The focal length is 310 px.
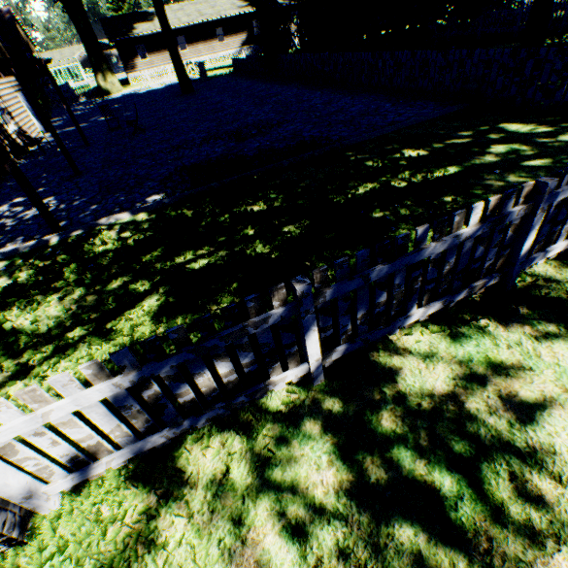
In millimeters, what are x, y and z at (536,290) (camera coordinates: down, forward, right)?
(78, 3572, 2864)

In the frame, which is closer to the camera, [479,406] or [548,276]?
[479,406]

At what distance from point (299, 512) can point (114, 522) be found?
1485 millimetres

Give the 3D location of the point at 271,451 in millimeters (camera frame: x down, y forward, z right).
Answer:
(1446, 2652, -111)

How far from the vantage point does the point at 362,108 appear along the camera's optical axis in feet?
36.5

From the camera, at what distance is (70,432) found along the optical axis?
2.26 meters

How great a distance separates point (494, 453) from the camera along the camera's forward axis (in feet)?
7.88

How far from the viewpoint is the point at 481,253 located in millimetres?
3159

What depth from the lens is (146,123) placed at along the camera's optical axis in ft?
52.6

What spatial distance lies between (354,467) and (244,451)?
946 mm

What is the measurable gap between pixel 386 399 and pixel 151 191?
303 inches

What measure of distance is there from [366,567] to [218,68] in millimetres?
43505

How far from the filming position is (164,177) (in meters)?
8.66

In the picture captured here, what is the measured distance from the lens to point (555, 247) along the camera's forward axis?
3638mm

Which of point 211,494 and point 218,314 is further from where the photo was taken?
point 218,314

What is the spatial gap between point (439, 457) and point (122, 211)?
25.5 ft

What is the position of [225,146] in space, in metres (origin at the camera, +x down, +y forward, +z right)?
(-4.56, 10.31, -1.94)

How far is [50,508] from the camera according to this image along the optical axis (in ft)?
8.15

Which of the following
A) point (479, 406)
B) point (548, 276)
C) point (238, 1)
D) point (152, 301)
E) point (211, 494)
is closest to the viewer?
point (211, 494)

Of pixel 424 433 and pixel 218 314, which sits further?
pixel 218 314

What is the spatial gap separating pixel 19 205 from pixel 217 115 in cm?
914

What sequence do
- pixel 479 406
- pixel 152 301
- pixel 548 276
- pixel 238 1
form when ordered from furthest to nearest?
pixel 238 1, pixel 152 301, pixel 548 276, pixel 479 406

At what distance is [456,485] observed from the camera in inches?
89.9
